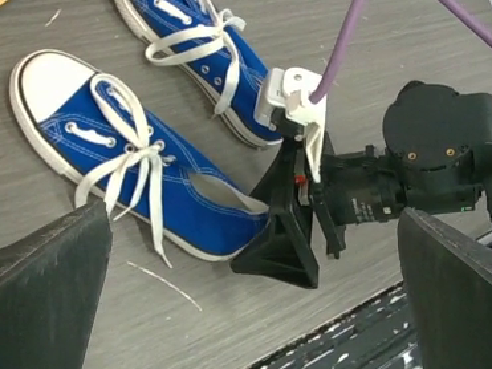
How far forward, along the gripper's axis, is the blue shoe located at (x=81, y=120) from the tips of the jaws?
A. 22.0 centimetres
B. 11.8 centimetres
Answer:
A.
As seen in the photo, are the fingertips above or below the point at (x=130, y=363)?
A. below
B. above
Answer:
B.
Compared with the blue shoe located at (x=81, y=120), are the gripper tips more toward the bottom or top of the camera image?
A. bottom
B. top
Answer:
A.
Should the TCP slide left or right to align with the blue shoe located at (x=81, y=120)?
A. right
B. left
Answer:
B.
